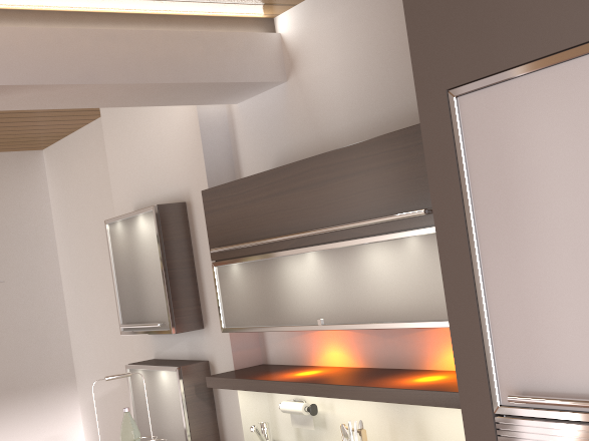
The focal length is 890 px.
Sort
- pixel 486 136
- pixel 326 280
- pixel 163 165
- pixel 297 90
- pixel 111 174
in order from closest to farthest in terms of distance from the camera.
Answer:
pixel 486 136
pixel 326 280
pixel 297 90
pixel 163 165
pixel 111 174

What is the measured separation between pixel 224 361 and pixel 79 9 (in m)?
1.67

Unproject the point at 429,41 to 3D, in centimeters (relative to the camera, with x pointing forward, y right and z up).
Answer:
(214, 32, 42)

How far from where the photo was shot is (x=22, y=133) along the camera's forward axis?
5.37m

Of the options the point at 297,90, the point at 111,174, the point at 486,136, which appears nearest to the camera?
the point at 486,136

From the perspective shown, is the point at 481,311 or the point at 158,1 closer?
the point at 481,311

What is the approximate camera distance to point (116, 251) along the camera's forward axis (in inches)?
176

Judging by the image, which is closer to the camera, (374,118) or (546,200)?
(546,200)

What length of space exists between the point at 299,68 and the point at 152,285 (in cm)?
128

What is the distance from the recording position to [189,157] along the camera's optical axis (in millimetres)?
4082

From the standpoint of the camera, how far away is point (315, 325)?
3.11 metres

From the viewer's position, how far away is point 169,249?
4.07 meters

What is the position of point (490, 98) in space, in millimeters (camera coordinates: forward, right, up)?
(2014, 434, 270)

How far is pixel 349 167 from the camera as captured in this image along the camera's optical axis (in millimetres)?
2881

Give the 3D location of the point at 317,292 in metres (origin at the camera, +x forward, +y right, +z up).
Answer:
(3.09, 0.08, -0.25)

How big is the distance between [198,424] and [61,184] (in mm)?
2419

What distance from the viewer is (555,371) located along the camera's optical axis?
1.93 metres

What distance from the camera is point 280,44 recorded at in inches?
144

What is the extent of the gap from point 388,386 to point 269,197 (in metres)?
0.84

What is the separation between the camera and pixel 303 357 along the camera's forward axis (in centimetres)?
374

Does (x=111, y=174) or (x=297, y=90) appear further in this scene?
(x=111, y=174)

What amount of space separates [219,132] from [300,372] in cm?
118

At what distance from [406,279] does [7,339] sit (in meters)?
3.84
